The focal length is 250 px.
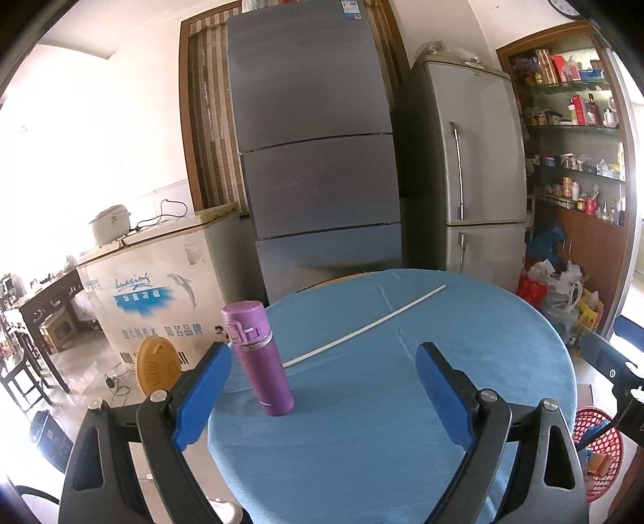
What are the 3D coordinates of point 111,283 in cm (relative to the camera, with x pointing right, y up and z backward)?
(-114.6, -4.2, -98.7)

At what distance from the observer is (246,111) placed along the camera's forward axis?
0.726m

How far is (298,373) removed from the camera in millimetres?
492

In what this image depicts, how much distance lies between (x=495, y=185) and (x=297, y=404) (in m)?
1.161

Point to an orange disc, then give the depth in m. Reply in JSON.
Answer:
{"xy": [155, 369], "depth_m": 0.861}

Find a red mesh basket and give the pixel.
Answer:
(599, 448)

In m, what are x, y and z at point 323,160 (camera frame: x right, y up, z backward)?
(0.007, 0.413, -0.814)

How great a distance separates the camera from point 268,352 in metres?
0.343

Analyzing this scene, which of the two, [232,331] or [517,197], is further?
[517,197]

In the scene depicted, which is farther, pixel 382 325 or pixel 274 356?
pixel 382 325

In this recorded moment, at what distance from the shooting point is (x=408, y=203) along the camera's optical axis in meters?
1.498

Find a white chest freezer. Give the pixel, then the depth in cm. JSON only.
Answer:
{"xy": [160, 290], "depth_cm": 103.5}

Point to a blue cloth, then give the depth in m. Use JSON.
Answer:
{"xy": [382, 404], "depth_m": 0.388}

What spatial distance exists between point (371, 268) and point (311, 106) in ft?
2.205

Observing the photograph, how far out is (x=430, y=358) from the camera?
0.098 metres

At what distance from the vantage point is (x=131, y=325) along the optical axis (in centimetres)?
109.3

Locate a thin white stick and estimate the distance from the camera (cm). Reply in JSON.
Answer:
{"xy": [366, 327], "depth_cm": 60.7}

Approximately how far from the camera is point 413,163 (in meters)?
1.244

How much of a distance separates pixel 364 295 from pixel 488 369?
442mm

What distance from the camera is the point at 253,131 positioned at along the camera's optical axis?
2.488 ft

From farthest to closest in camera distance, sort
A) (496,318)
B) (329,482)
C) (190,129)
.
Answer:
(190,129) → (496,318) → (329,482)

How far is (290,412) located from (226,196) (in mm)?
1515

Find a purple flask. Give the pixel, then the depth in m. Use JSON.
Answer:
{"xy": [257, 356], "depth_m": 0.335}
